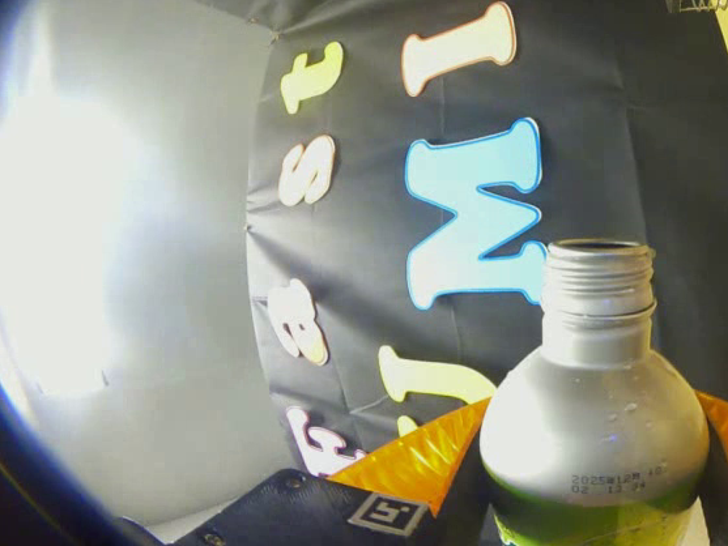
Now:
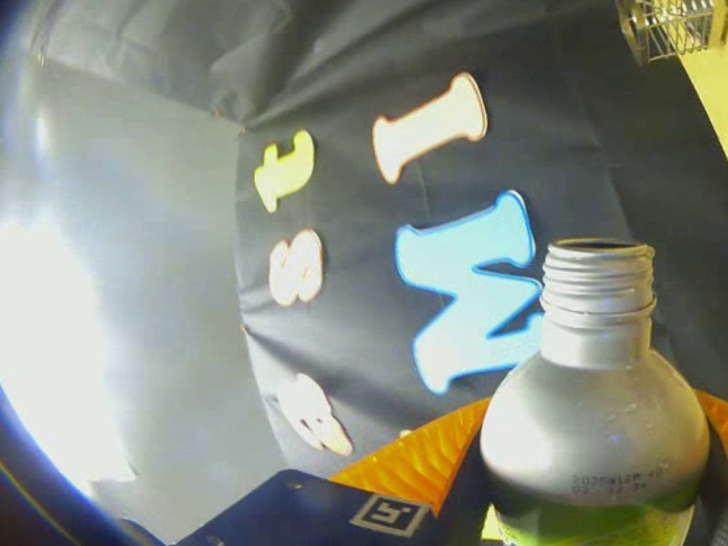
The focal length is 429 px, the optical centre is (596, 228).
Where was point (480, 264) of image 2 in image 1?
[485, 185]
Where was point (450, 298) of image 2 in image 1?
[450, 214]
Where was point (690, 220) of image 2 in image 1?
[698, 174]
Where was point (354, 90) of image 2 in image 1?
[392, 8]
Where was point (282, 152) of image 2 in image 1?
[312, 60]
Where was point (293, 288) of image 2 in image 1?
[300, 190]
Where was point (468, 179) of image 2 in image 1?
[488, 102]
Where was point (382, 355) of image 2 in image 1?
[375, 264]
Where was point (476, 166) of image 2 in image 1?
[498, 91]
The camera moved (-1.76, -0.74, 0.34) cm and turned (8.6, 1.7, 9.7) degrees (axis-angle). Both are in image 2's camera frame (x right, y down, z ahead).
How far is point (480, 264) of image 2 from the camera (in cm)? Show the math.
Same point in image 1: (485, 185)
Lens distortion: too large to triangulate
Depth by eye: about 71.8 cm
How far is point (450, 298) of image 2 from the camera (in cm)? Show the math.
Same point in image 1: (450, 214)
Lens distortion: too large to triangulate
Depth by eye: about 72.2 cm
